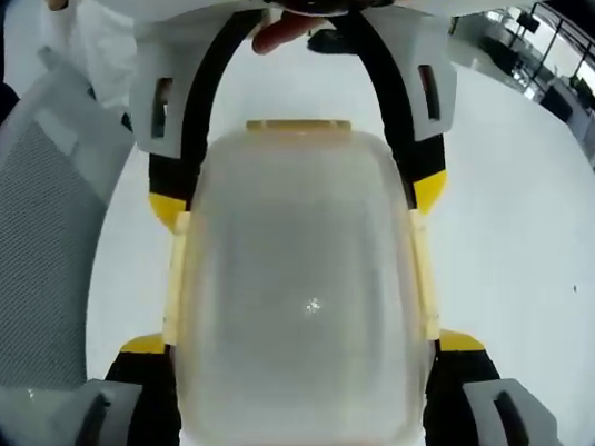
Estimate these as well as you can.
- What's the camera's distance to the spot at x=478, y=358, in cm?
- 7 cm
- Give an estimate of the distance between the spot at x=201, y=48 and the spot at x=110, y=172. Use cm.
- 24 cm
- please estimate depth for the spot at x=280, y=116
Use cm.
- 23 cm
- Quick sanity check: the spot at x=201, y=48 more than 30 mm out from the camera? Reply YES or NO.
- YES
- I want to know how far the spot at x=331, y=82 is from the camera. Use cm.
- 26 cm
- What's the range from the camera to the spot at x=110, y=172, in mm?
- 205 mm
